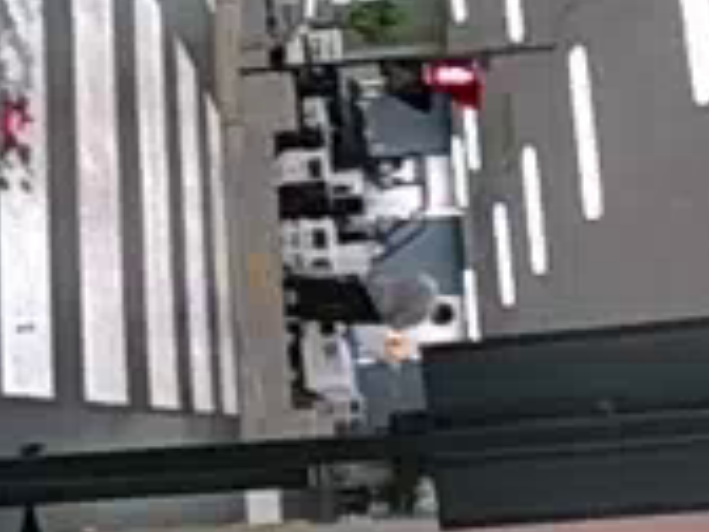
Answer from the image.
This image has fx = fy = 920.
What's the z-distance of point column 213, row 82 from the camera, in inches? 235.7 in.
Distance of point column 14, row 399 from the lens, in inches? 102.2 in.
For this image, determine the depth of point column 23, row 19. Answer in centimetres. 291.9 cm.
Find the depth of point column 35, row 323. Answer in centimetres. 280.0 cm.
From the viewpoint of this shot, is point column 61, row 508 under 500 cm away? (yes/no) Yes.
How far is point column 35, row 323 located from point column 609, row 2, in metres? 3.786 m.
